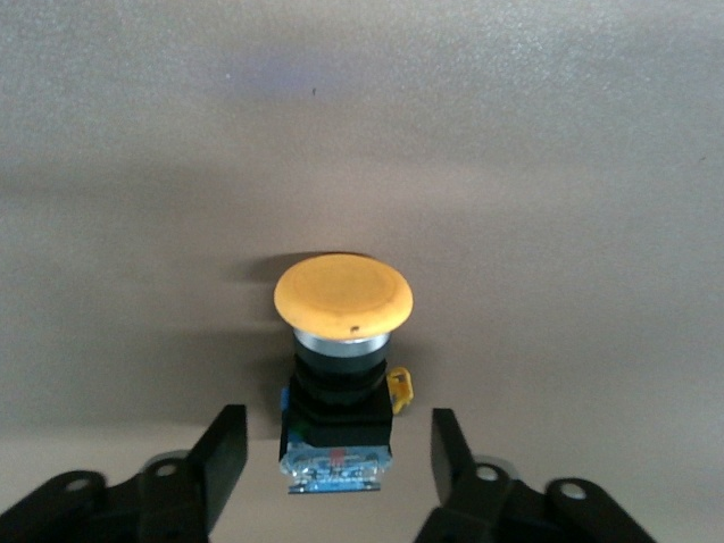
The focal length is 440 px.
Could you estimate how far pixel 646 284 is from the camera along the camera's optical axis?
15.6 centimetres

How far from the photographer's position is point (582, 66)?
12.0 centimetres

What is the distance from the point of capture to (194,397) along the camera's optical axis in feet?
0.527

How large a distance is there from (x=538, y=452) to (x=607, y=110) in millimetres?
144

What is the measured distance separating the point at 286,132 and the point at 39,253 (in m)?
0.083

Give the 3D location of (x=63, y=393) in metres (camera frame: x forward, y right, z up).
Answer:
(0.154, -0.105, -0.043)

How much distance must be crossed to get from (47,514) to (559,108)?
16.1cm

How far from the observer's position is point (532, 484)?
20.4cm

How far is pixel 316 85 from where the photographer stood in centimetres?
11.7

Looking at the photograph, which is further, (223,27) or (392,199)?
(392,199)

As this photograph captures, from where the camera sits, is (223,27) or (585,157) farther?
(585,157)

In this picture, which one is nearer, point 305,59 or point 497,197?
point 305,59

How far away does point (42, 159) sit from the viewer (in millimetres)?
119

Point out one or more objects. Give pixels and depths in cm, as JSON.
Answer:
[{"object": "orange-capped push-button", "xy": [341, 352], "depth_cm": 12.2}]

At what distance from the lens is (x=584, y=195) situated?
138 millimetres

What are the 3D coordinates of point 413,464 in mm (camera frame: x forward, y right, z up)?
(189, 22, -83)

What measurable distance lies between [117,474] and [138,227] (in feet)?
0.359

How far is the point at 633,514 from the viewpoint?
0.223 m
